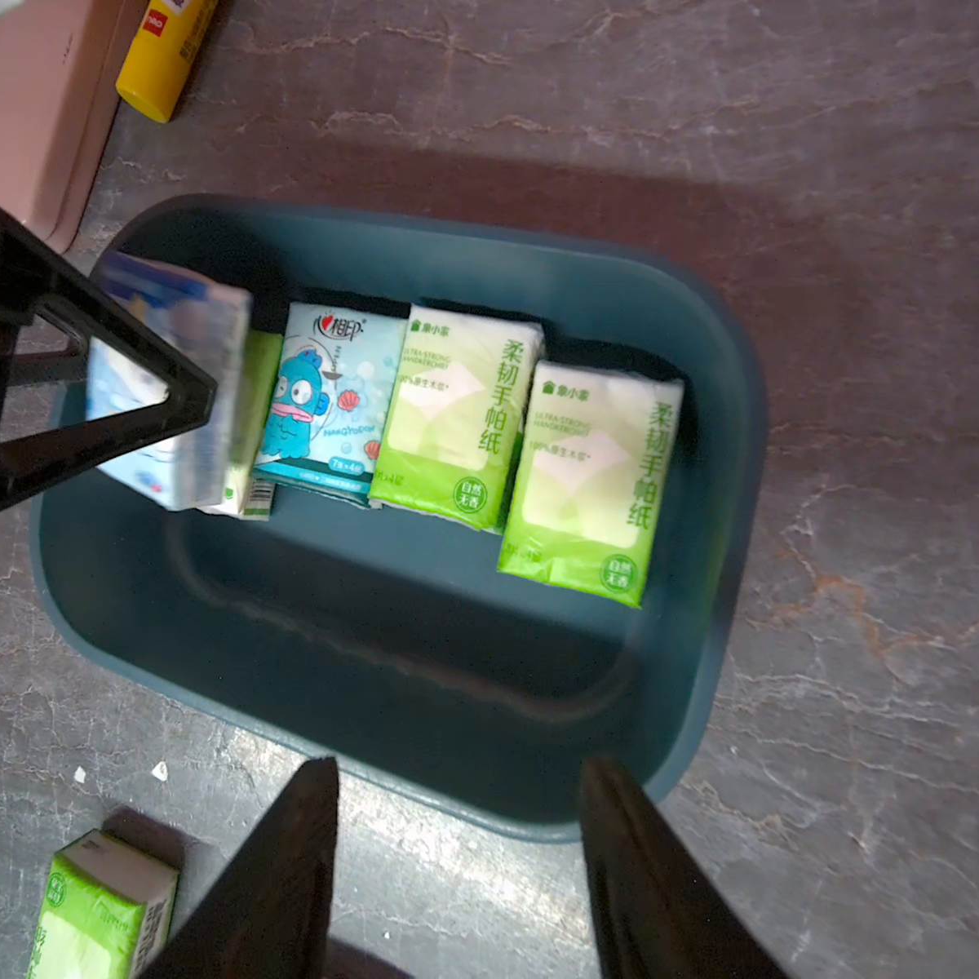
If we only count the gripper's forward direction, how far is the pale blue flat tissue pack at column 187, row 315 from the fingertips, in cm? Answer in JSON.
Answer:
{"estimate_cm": 14.5}
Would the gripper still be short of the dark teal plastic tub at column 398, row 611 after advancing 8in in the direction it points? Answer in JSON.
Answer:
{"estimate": false}
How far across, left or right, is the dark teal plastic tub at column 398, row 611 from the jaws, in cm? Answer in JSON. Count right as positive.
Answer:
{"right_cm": -2.4}
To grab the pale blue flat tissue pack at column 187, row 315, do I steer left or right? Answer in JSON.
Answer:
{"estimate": "left"}
